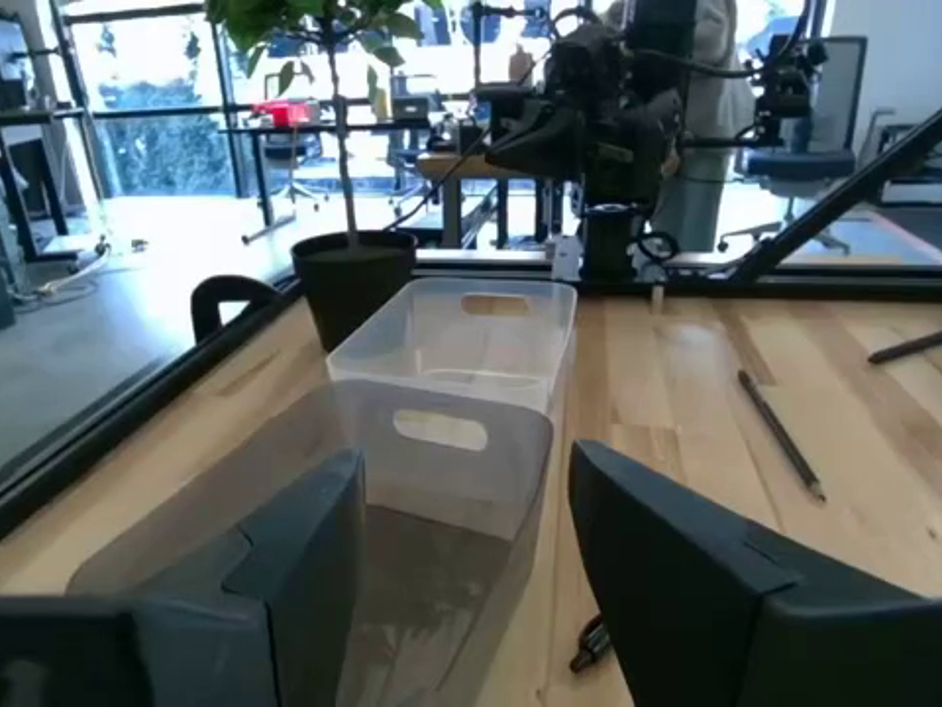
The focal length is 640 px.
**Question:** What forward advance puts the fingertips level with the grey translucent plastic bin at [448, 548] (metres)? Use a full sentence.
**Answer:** Along where the gripper points, the separation between its tips and the grey translucent plastic bin at [448, 548] is 0.203 metres.

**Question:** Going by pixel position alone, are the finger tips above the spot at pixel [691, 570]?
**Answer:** Yes.

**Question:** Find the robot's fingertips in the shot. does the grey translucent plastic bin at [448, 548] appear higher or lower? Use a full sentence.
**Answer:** The grey translucent plastic bin at [448, 548] is lower in the shot.

